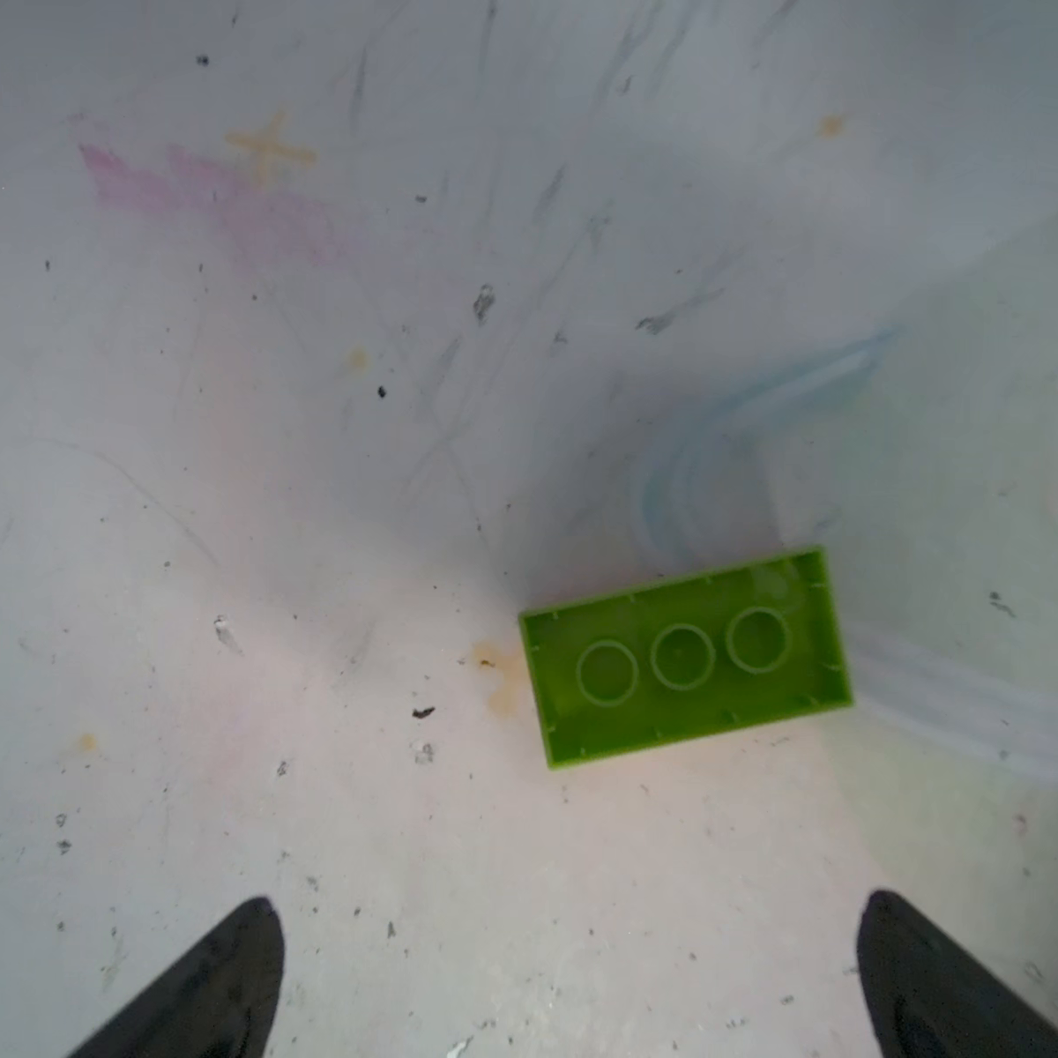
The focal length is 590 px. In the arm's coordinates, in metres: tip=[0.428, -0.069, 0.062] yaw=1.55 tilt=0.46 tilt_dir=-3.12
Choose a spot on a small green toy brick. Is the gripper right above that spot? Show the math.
Small green toy brick: pixel (714, 651)
Where the gripper would land: (563, 792)
Offset right in the picture ≈ 0.033 m
Offset up in the picture ≈ 0.036 m
Picture right, in the arm's axes = (cos(yaw), sin(yaw)) = (cos(1.55), sin(1.55)) = (0.021, 1.000)
Picture up, in the arm's axes = (-sin(yaw), cos(yaw)) = (-1.000, 0.021)
Move = offset right * picture right + offset up * picture up = 0.033 * (0.021, 1.000) + 0.036 * (-1.000, 0.021) = (-0.035, 0.034) m
New position = tip + move = (0.428, -0.069) + (-0.035, 0.034) = (0.393, -0.035) m
Distance to move = sqrt((-0.035)^2 + 0.034^2) = 0.049 m
Lined up (within 0.02 m)? 0.049 >= 0.02, so no
